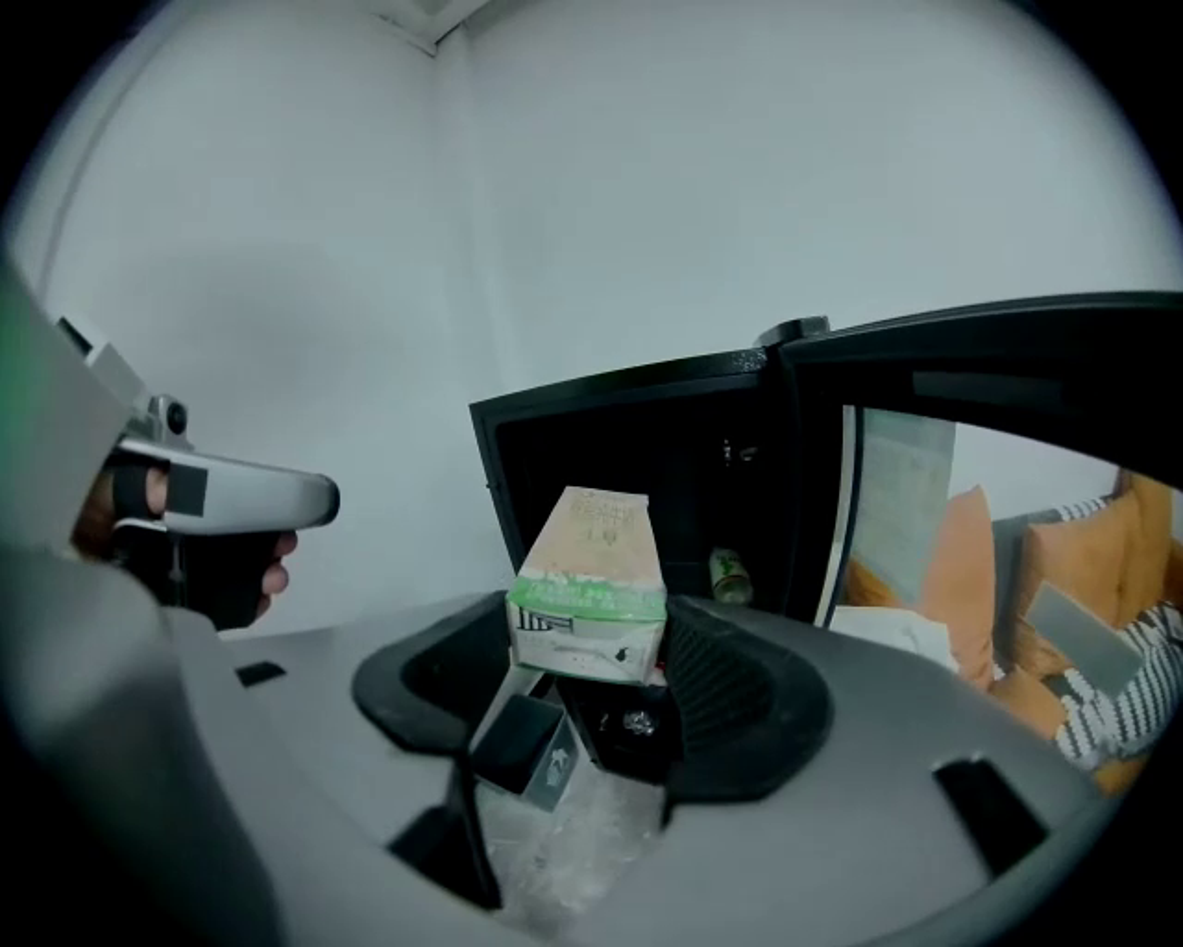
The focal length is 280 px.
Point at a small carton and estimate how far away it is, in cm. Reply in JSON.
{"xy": [585, 603], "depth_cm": 8.5}
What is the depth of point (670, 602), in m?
0.084
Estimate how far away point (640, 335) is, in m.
0.559
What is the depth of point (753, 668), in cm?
4.6
